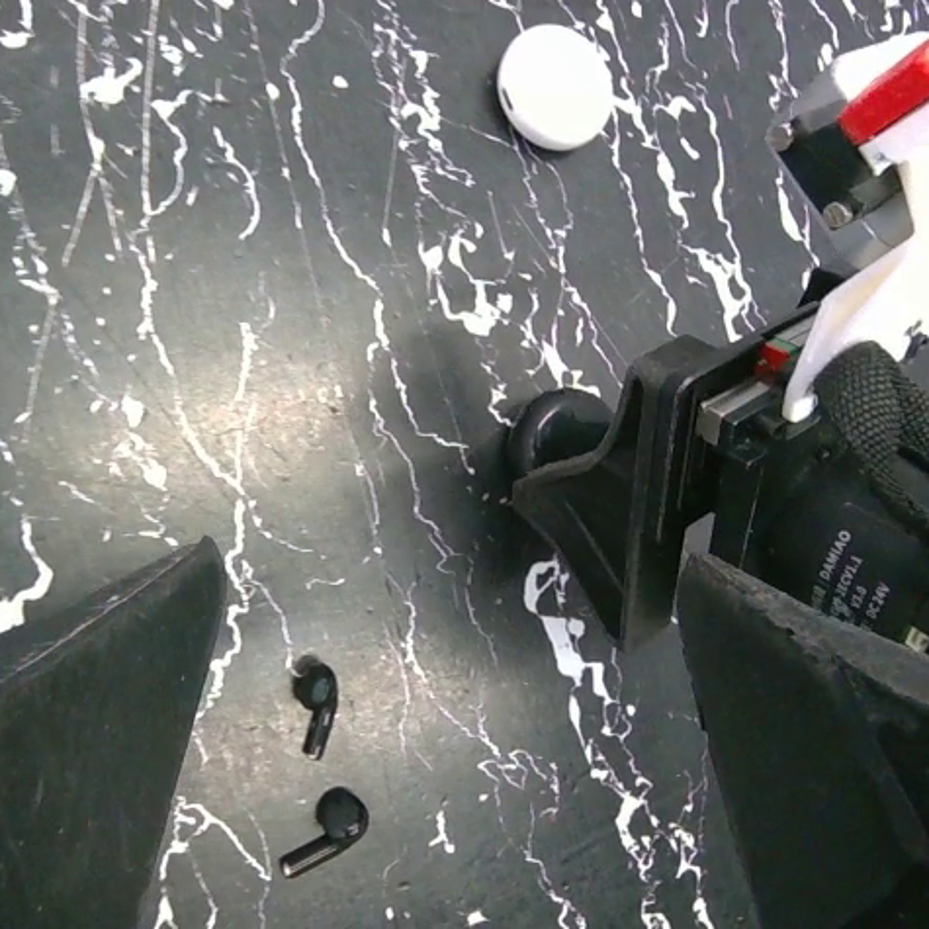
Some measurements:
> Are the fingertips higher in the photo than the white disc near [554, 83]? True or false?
False
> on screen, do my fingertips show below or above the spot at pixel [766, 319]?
Below
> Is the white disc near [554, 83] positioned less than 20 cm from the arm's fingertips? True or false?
False
